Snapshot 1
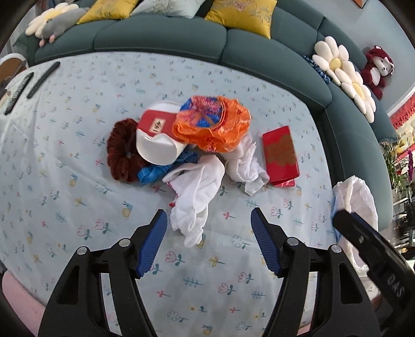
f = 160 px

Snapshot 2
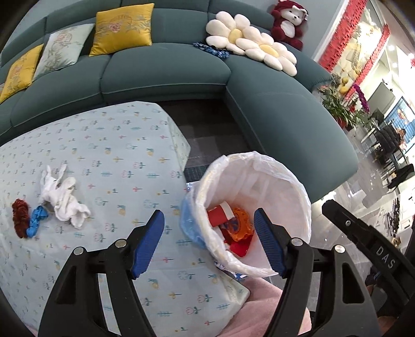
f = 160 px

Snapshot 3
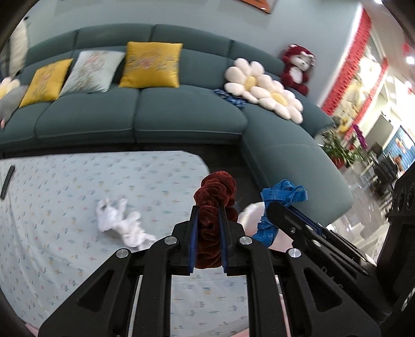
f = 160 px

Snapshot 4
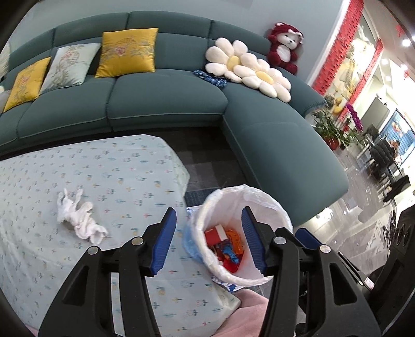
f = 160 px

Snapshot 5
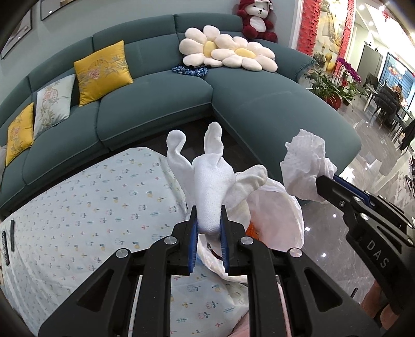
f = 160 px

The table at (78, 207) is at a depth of 34.4 cm.
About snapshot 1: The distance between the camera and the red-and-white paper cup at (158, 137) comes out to 16.5 cm.
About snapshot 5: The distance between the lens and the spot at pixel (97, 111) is 75.9 cm.
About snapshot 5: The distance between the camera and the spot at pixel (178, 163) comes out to 13.9 cm.
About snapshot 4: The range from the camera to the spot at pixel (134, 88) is 73.9 cm.
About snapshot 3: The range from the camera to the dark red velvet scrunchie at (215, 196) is 11.8 cm.
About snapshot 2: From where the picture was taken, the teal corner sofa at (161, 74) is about 65.5 cm away.
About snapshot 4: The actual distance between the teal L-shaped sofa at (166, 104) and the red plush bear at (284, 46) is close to 148.6 cm.
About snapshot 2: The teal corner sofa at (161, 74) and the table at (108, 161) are 57.3 cm apart.
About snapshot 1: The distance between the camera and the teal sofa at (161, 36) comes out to 52.6 cm.
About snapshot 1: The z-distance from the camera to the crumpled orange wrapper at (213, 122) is 20.1 cm.
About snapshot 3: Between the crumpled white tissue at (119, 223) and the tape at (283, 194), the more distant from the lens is the crumpled white tissue.
